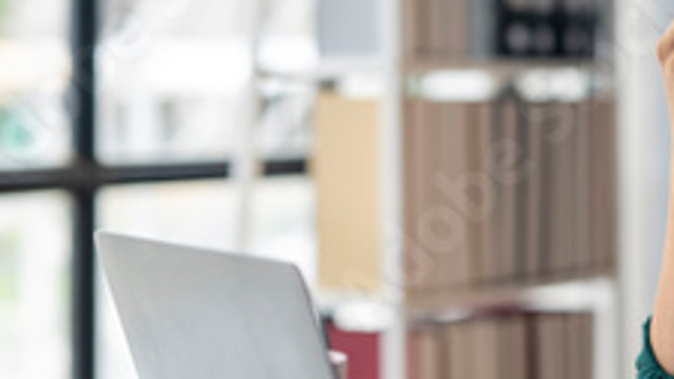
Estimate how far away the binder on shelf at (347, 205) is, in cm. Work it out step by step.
Endpoints: (344, 96), (349, 292)
Real size ≈ 34.7 cm
Apparent size = √((349 - 344)² + (292 - 96)²) = 196 px
Focal length ≈ 1670 px
Depth = focal length · real size / apparent size = 1670 · 34.7 / 196 = 295.7 cm
